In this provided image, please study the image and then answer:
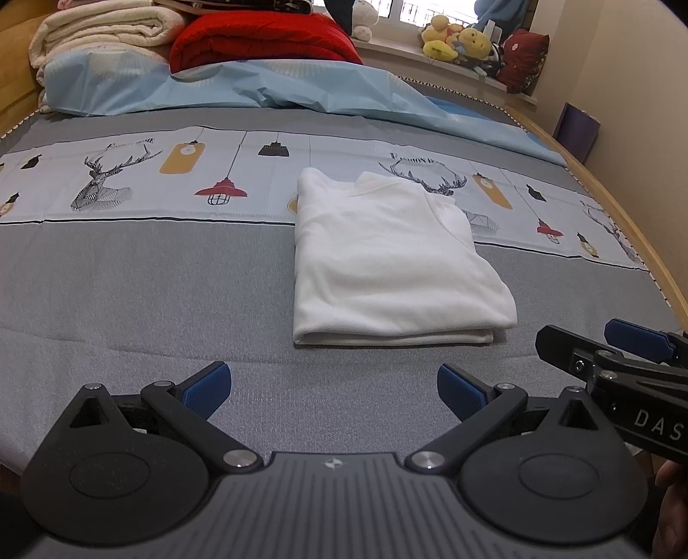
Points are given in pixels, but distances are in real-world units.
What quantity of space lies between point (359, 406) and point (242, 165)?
43.6 centimetres

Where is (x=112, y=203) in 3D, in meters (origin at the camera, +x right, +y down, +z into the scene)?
(-0.350, -0.130, 0.394)

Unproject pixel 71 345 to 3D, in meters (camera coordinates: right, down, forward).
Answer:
(-0.277, 0.061, 0.243)

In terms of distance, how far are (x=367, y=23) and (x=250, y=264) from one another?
1382 millimetres

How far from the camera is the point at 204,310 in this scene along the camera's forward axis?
0.306 meters

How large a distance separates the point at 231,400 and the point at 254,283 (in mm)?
135

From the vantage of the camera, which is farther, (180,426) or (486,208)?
(486,208)

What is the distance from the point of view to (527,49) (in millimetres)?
999

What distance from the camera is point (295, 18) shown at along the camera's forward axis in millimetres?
668

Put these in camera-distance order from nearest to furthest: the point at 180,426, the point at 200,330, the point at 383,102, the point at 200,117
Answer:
1. the point at 180,426
2. the point at 200,330
3. the point at 200,117
4. the point at 383,102

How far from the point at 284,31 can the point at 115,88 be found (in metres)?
0.505

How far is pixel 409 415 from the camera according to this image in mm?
265

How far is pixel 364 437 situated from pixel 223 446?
0.210 metres

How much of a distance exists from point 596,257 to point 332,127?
0.672m

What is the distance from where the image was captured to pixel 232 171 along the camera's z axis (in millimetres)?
488

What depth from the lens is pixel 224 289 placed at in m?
0.328

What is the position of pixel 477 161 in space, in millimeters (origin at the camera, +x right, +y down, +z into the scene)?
(351, -314, 700)

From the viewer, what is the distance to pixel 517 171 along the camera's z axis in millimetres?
727

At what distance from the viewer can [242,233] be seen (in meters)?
0.390

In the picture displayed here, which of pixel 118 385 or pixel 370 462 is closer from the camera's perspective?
pixel 370 462

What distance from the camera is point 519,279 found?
42.4 centimetres

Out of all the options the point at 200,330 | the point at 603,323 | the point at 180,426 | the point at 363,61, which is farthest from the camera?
the point at 363,61

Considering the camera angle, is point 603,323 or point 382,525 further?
point 603,323
